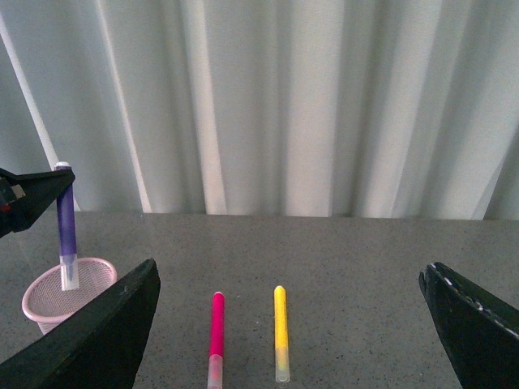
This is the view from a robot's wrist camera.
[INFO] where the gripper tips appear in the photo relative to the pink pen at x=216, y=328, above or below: above
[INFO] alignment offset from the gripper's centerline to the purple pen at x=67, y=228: left: 207 mm; down: 123 mm
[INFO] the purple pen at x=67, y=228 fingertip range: 310 mm
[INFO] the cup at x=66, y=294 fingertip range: 353 mm
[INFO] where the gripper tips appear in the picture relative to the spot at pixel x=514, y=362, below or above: above
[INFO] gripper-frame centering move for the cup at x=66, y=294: left: 226 mm; down: 203 mm
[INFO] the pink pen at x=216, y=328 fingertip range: 342 mm
